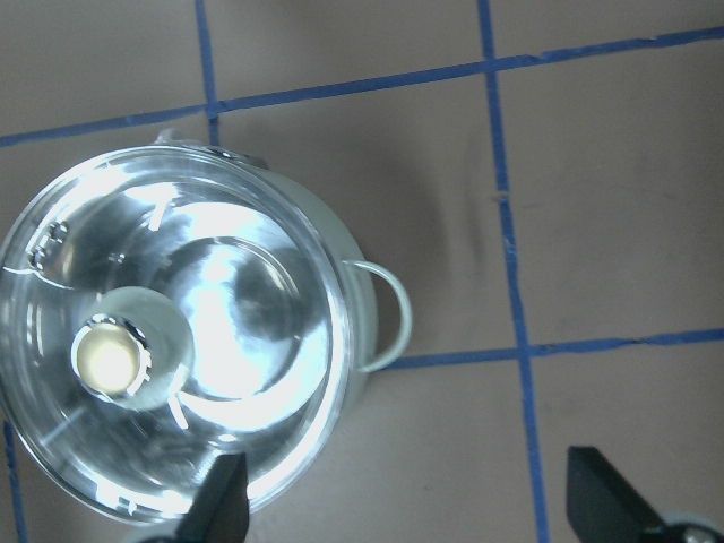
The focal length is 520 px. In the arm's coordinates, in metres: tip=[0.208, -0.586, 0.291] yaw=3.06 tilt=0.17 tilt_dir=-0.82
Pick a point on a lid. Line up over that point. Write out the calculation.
Lid: pixel (174, 328)
Where the gripper would land: (423, 346)
Offset right in the picture ≈ -0.136 m
Offset up in the picture ≈ 0.032 m
Picture right, in the arm's axes = (cos(yaw), sin(yaw)) = (cos(3.06), sin(3.06)) = (-0.997, 0.082)
Picture up, in the arm's axes = (-sin(yaw), cos(yaw)) = (-0.082, -0.997)
Move = offset right × picture right + offset up × picture up = -0.136 × (-0.997, 0.082) + 0.032 × (-0.082, -0.997) = (0.133, -0.043) m
New position = tip + move = (0.208, -0.586) + (0.133, -0.043) = (0.341, -0.629) m
Length of the move = √(0.133² + (-0.043)²) = 0.140 m
Lined up before moving (within 0.02 m)? 0.140 ≥ 0.02, so no
